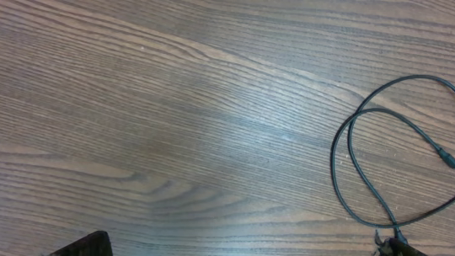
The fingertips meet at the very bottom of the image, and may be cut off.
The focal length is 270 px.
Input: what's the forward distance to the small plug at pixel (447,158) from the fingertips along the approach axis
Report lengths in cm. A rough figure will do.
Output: Approx. 24 centimetres.
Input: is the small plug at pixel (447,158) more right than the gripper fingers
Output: Yes.
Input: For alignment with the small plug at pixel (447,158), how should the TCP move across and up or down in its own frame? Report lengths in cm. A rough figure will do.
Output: 26 centimetres to the right / 9 centimetres down.
